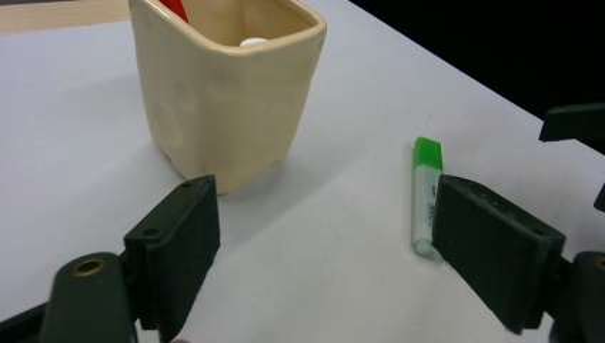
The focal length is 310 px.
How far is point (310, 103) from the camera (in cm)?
31.2
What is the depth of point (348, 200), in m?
0.242
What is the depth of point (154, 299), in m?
0.068
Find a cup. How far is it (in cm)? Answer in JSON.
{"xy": [226, 89], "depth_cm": 14.1}
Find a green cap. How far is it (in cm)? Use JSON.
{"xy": [427, 147], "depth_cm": 28.4}
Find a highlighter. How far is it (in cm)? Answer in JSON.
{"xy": [427, 172], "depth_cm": 26.2}
